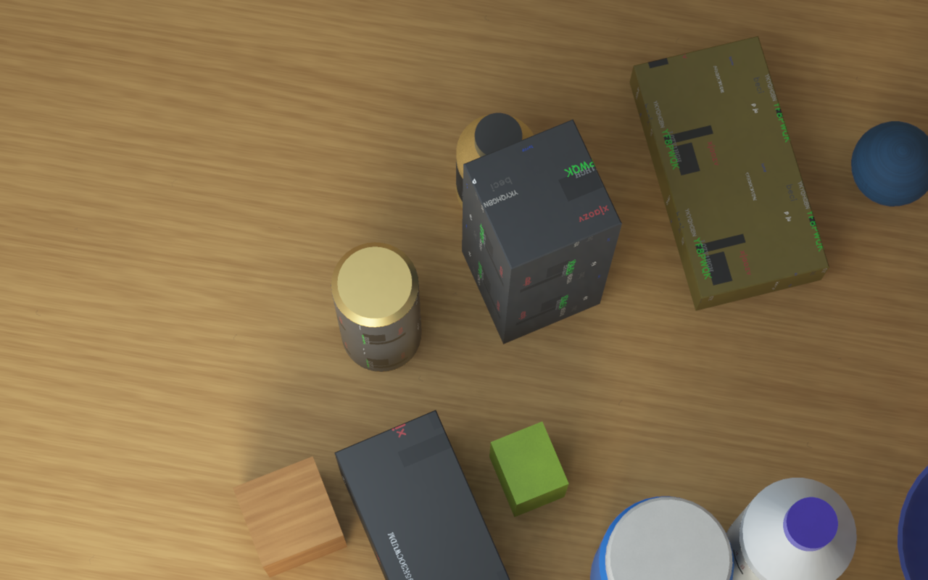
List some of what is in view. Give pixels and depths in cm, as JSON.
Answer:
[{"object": "bottle", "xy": [793, 533], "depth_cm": 123.0}, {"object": "box", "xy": [728, 173], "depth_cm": 140.7}]

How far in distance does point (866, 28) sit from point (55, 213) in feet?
1.87

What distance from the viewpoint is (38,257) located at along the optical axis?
56.11 inches

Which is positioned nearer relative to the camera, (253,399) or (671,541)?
(671,541)

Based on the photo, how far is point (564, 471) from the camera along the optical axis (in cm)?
139.0

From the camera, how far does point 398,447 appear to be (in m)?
1.31

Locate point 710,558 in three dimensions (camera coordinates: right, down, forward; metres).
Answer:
(0.147, 0.160, 1.266)

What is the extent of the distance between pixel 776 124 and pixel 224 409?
16.22 inches

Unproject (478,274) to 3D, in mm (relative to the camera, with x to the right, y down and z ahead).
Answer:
(10, -10, 1387)

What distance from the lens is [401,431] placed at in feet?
4.32

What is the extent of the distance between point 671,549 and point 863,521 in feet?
0.59

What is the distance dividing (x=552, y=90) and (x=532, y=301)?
19.5 centimetres

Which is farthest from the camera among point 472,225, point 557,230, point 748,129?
point 748,129

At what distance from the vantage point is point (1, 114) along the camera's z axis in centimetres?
145.1

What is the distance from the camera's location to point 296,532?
4.349 ft

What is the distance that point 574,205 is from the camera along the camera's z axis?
4.060ft

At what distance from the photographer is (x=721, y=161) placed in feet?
4.62

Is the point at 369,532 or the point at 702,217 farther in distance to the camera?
the point at 702,217
